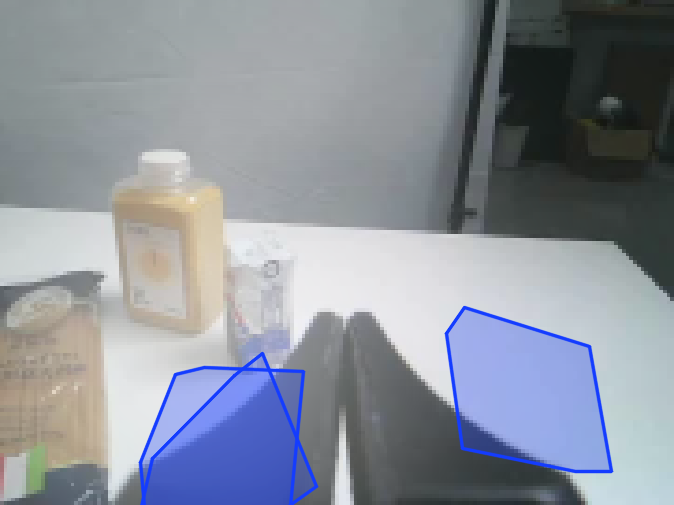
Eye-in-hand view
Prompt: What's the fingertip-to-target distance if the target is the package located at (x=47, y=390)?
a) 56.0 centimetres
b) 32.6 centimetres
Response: b

